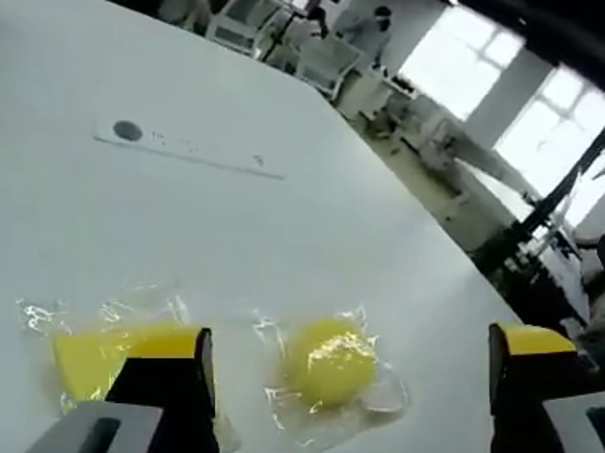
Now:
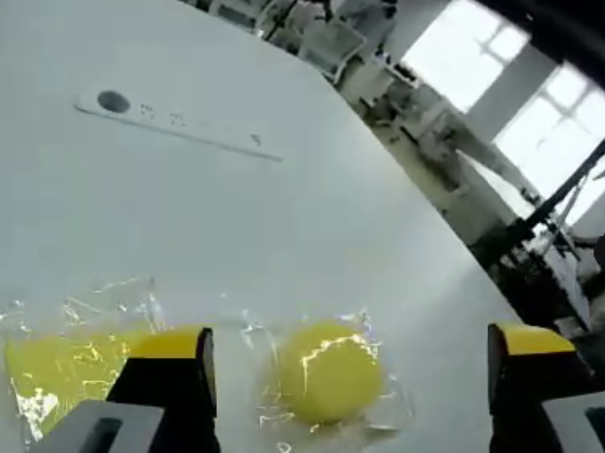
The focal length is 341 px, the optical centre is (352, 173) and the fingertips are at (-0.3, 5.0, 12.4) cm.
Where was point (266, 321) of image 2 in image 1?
[274, 318]
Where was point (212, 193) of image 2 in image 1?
[222, 209]
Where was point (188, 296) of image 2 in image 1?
[208, 296]
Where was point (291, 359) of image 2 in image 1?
[297, 352]
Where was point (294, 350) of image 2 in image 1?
[299, 345]
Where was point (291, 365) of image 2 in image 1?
[297, 358]
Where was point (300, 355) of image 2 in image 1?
[305, 350]
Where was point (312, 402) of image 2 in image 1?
[315, 389]
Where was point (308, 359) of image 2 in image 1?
[312, 354]
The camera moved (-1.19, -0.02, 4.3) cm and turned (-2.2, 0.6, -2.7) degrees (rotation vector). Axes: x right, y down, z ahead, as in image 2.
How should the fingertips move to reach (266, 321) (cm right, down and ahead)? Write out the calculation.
Match in image 1: (274, 318)
Lens distortion: noticeable, but triangulation still works here
With the camera's turn undone = (274, 318) rotated by (2.2, -0.6, 2.7) degrees = (265, 299)
Disparity in y = 299 - 321 = -22 px
Pixels from centre = 299 - 173 = 126 px
Depth = (focal length * move down - pixels from centre * move ahead) / disparity = (341 * (-0.02) - 126 * 4.3) / (-22) = (-6.82 - 541.8) / (-22) = -548.62 / (-22) = 24.9 cm
Right of the camera: about -7.0 cm
Down from the camera: about 12.0 cm
Offset = (right, down, depth) - fingertips = (-7.0, 12.0, 24.9) - (-0.3, 5.0, 12.4) = (-6.7, 7.0, 12.5) cm
Between the fingers? no
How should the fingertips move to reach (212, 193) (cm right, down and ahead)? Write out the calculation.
Match in image 1: (222, 209)
Lens distortion: small
With the camera's turn undone = (222, 209) rotated by (2.2, -0.6, 2.7) degrees = (217, 190)
Disparity in x = 217 - 212 = 5 px, too small to triangulate
Estimated depth: about 33.0 cm
Right of the camera: about -14.4 cm
Down from the camera: about 2.1 cm
Offset = (right, down, depth) - fingertips = (-14.4, 2.1, 33.0) - (-0.3, 5.0, 12.4) = (-14.1, -2.9, 20.6) cm
Between the fingers? no
